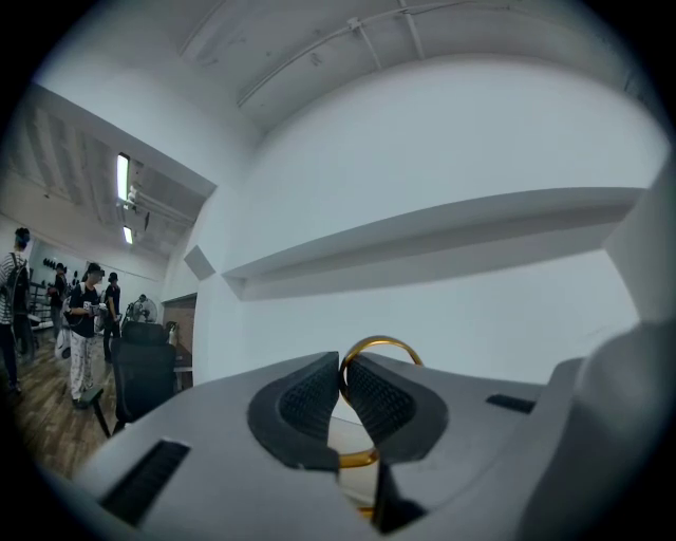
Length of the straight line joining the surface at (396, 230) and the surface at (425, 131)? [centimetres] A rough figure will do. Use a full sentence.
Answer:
The segment joining the surface at (396, 230) and the surface at (425, 131) has a length of 39 centimetres.
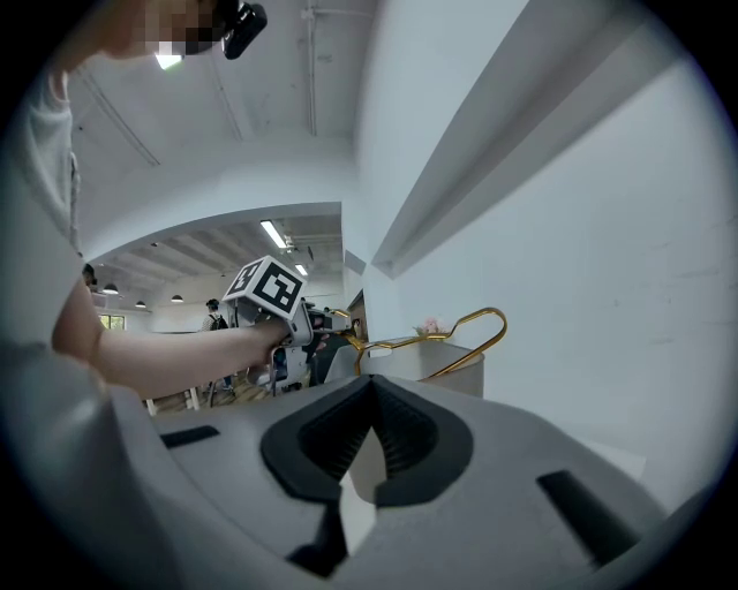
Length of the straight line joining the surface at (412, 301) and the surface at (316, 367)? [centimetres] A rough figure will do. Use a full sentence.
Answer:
The segment joining the surface at (412, 301) and the surface at (316, 367) has a length of 115 centimetres.
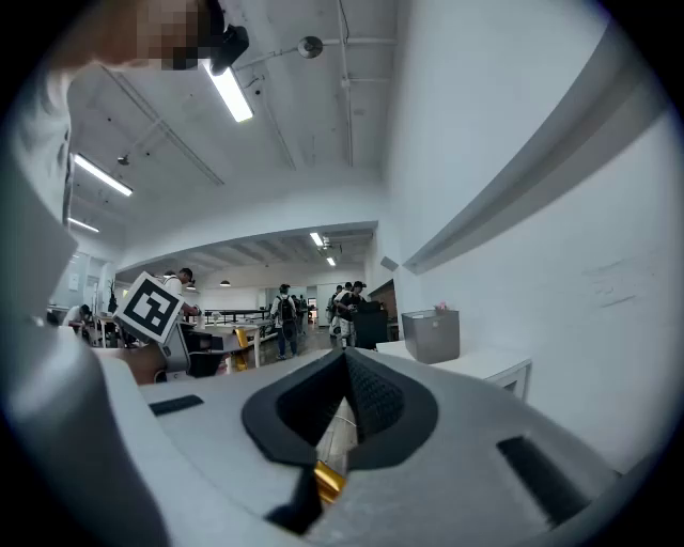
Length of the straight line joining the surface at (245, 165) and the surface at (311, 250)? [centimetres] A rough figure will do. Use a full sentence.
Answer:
The segment joining the surface at (245, 165) and the surface at (311, 250) has a length of 365 centimetres.
